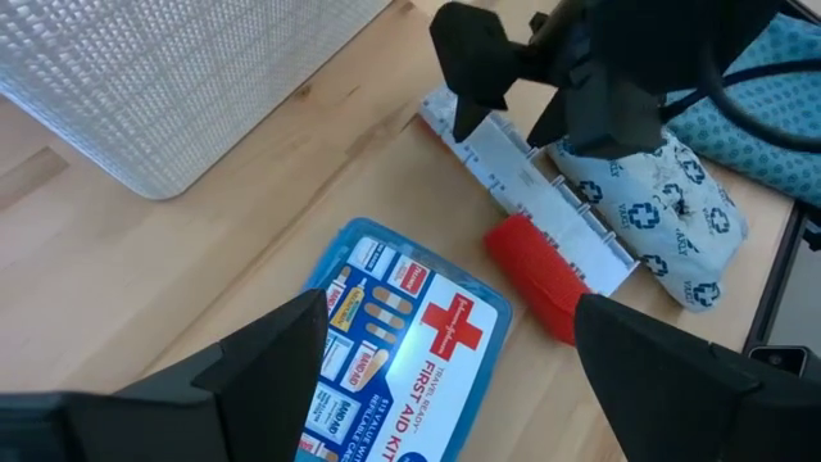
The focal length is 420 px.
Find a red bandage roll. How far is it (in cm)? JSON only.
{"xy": [536, 270], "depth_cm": 32.5}
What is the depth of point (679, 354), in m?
0.07
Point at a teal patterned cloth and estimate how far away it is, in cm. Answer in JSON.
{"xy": [779, 98], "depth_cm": 44.5}
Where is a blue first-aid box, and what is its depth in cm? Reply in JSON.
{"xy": [420, 320], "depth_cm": 27.4}
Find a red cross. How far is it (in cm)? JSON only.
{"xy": [449, 321], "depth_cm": 27.9}
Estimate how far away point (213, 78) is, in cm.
23.6
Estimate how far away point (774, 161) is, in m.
0.42
